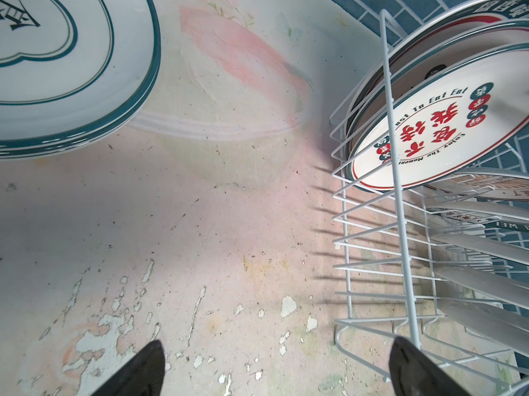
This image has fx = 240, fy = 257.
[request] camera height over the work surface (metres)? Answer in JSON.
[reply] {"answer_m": 0.212}
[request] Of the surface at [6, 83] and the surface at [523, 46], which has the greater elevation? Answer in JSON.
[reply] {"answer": "surface at [523, 46]"}
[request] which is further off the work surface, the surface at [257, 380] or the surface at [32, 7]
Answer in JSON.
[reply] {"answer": "surface at [32, 7]"}
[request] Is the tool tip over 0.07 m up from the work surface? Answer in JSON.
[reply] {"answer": true}
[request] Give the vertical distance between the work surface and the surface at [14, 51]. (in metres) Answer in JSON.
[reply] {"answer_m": 0.021}
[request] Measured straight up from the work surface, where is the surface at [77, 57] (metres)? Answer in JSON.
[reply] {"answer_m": 0.020}
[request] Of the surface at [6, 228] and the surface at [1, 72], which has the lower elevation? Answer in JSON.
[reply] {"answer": "surface at [6, 228]"}
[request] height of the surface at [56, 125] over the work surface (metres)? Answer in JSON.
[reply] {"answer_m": 0.031}
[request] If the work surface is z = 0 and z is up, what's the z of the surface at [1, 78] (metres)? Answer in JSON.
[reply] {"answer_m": 0.020}
